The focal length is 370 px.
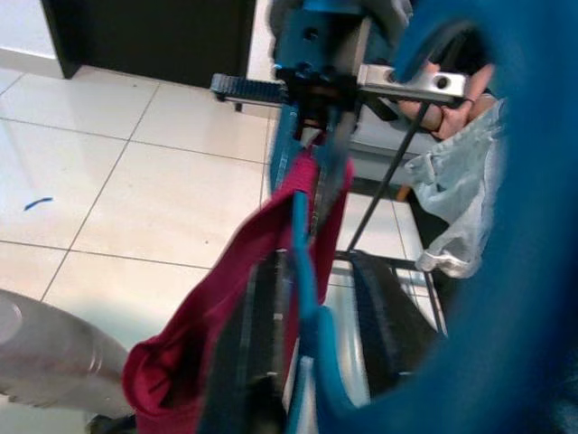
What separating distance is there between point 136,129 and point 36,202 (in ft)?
1.47

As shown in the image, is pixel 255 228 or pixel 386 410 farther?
pixel 255 228

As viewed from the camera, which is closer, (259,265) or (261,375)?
(261,375)

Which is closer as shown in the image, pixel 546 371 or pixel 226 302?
pixel 546 371

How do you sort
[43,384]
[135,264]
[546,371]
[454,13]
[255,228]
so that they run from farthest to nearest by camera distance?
[135,264] > [43,384] > [255,228] > [454,13] > [546,371]

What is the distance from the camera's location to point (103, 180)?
3.840 ft

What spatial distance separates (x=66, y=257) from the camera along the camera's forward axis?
973mm

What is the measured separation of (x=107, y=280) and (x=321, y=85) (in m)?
0.96

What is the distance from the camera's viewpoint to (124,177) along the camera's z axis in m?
1.20

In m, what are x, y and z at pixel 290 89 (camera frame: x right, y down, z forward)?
(0.000, -0.063, 0.185)

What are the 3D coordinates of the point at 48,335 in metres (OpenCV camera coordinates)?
(-0.250, 0.127, 0.375)

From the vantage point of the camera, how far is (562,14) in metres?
0.05

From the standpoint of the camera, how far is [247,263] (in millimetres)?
162

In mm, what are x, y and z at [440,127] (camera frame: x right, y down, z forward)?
(456, -262, 1110)

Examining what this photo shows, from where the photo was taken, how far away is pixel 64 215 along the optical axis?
1055 mm

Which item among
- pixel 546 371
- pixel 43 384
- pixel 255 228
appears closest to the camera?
pixel 546 371

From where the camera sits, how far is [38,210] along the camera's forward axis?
1.05m

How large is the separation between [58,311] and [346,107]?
402 millimetres

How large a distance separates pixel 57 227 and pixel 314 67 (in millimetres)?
1093

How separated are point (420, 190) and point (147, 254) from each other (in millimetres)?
769

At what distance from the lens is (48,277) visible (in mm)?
921

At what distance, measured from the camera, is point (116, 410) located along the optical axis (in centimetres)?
46.0

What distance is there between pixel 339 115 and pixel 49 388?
0.40 m
